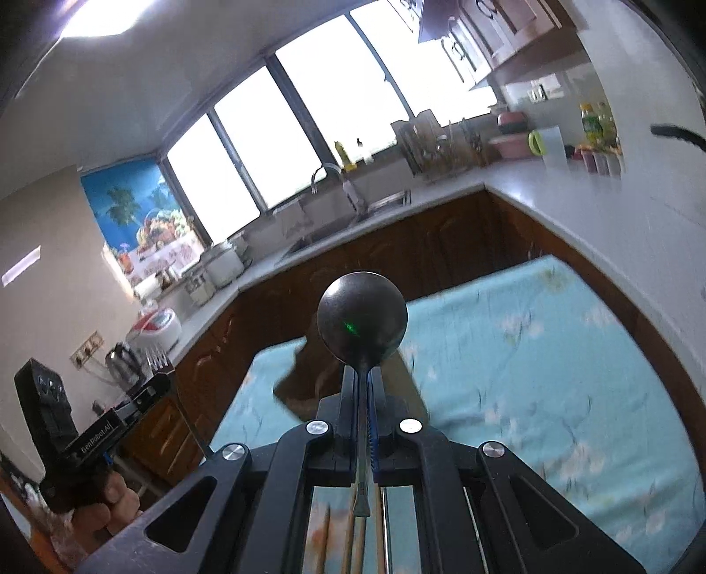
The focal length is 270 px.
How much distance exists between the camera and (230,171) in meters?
1.84

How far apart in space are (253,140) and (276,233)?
2.593ft

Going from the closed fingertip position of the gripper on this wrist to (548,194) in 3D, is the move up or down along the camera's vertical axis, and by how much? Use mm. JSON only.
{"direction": "up", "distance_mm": 351}

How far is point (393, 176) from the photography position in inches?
60.89

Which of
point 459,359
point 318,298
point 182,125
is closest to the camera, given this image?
point 459,359

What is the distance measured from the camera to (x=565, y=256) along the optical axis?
1.542 feet

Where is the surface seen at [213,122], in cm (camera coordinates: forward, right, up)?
(161.0, -117.4, 146.1)

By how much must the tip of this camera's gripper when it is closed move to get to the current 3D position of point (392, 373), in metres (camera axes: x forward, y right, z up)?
(0.130, 0.032, -0.032)

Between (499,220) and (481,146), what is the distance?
538 millimetres

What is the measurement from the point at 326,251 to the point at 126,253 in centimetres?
149.8

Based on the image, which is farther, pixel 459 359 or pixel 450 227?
pixel 450 227

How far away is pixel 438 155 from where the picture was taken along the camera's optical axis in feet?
4.12

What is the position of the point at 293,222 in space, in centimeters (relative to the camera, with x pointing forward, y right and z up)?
(179.0, -45.0, 55.8)

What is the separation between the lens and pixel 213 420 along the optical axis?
1069 millimetres

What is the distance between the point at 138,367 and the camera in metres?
0.89

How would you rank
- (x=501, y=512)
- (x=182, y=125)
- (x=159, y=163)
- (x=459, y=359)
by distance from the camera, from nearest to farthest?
(x=501, y=512) < (x=459, y=359) < (x=182, y=125) < (x=159, y=163)

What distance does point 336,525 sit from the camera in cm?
24.5

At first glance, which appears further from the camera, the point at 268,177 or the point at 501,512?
the point at 268,177

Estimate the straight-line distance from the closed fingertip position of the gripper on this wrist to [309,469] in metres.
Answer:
0.07

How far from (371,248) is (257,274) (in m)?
0.73

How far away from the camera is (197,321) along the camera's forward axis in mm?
1343

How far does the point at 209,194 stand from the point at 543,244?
2.38 meters

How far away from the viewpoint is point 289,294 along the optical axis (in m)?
1.46

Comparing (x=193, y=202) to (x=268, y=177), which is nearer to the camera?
(x=268, y=177)

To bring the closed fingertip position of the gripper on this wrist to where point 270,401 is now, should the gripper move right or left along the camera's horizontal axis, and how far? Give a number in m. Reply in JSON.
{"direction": "left", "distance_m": 0.183}

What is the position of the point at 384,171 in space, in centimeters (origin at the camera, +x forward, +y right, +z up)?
(154.5, 16.0, 81.8)

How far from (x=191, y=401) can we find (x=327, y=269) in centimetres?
92.2
